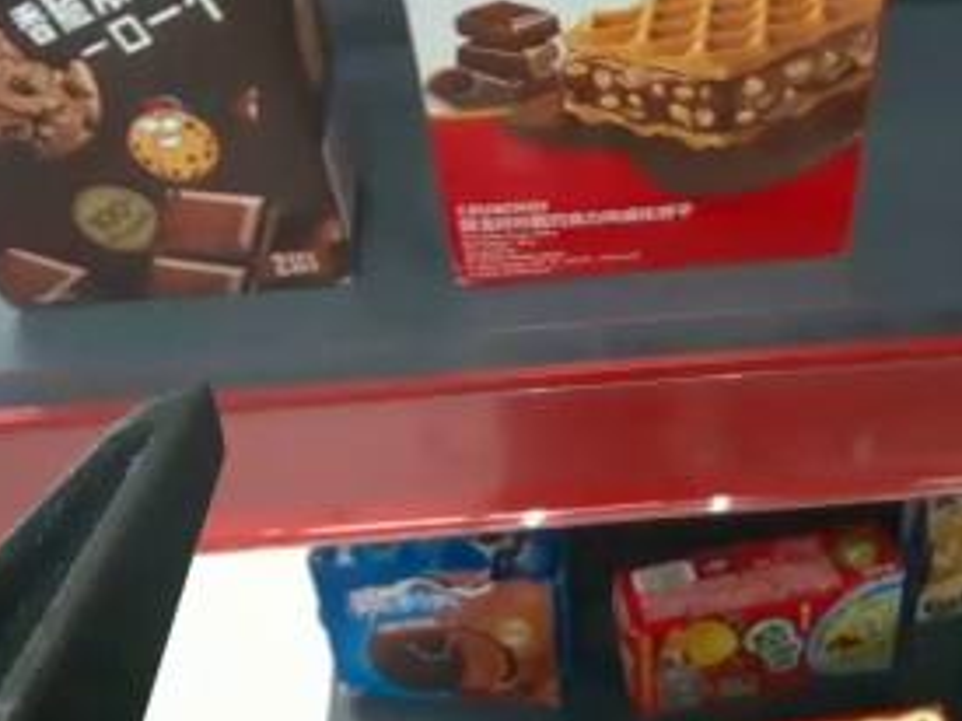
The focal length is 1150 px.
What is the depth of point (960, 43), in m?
0.320
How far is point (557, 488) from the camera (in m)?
0.273
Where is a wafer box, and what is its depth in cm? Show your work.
Location: (645, 15)
Edges: (421, 70), (876, 70)
Apparent size = 876 - 421 = 455 px
True size ≈ 9.4 cm
Depth = focal length * true size / apparent size = 1150 * 9.4 / 455 = 23.8 cm
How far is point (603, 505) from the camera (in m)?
0.275
